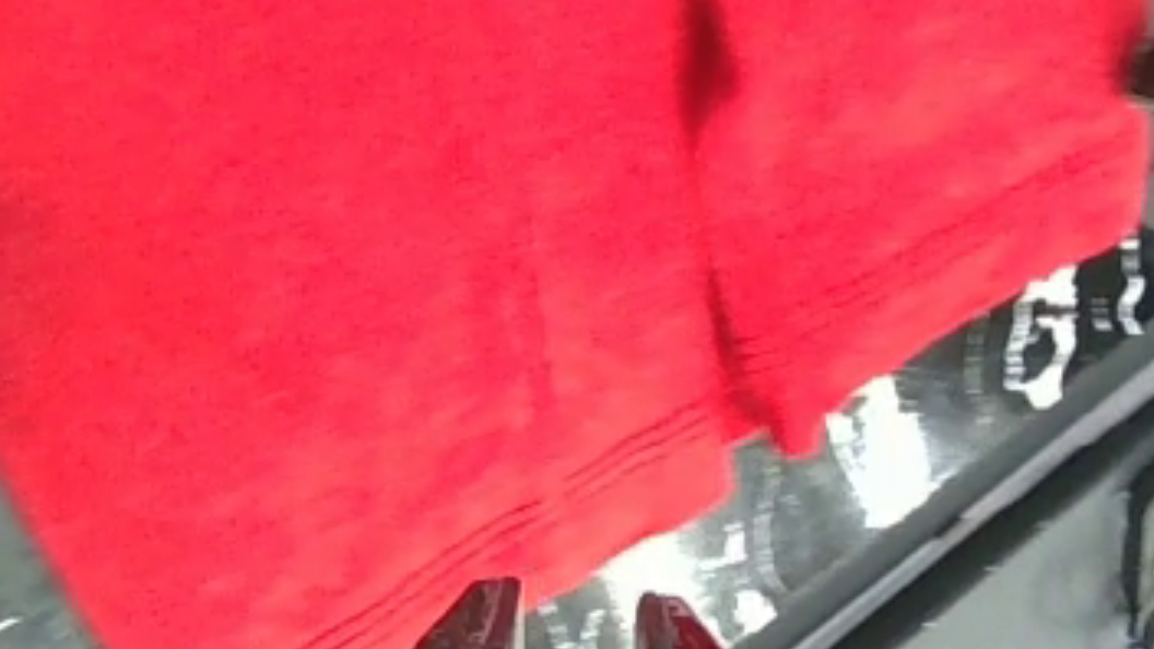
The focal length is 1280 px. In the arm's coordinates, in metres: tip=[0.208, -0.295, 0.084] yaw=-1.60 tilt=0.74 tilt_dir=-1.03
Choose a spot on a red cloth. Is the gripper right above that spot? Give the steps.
Red cloth: pixel (237, 27)
Spot straight below the gripper: (314, 410)
Offset right in the picture ≈ -0.005 m
Offset up in the picture ≈ 0.057 m
Picture right, in the arm's axes = (cos(yaw), sin(yaw)) = (cos(-1.60), sin(-1.60)) = (-0.029, -1.000)
Picture up, in the arm's axes = (-sin(yaw), cos(yaw)) = (1.000, -0.029)
Move = offset right * picture right + offset up * picture up = -0.005 * (-0.029, -1.000) + 0.057 * (1.000, -0.029) = (0.057, 0.003) m
Target = tip + move = (0.208, -0.295) + (0.057, 0.003) = (0.265, -0.292) m
Length of the move = sqrt(0.057^2 + 0.003^2) = 0.057 m
Lined up (within 0.02 m)? 0.057 >= 0.02, so no
